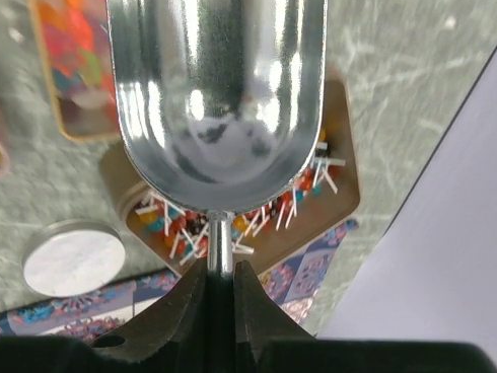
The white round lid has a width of 8.3 centimetres.
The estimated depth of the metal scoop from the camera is 10.0 centimetres.
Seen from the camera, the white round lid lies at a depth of 33.5 centimetres.
